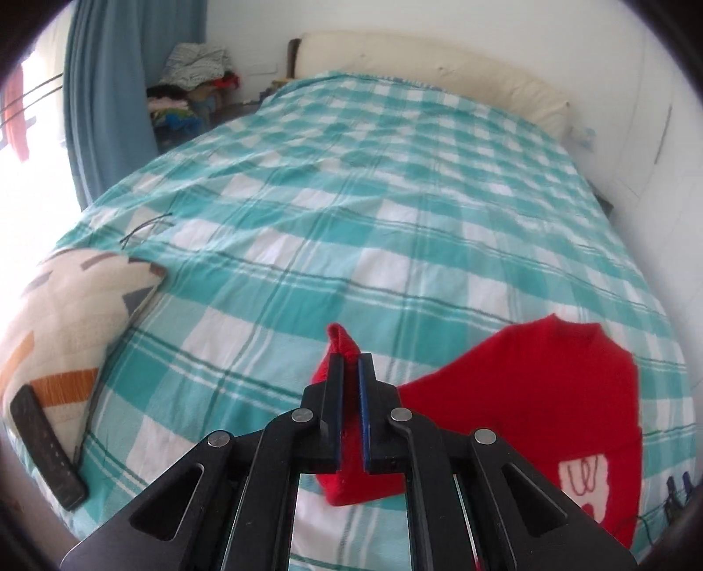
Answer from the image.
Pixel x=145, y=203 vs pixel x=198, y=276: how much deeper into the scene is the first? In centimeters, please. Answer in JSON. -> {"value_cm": 9.2}
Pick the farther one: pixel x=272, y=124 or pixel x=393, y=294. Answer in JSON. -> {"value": "pixel x=272, y=124"}
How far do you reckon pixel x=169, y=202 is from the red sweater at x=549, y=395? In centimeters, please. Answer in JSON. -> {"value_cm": 75.2}
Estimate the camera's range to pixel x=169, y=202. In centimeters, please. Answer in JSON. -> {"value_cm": 46.5}
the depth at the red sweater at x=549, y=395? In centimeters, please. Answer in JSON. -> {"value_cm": 26.4}
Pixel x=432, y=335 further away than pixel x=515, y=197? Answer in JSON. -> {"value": false}
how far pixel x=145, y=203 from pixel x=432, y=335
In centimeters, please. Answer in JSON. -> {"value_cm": 62.0}
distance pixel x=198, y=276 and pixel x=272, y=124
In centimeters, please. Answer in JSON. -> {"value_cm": 84.5}
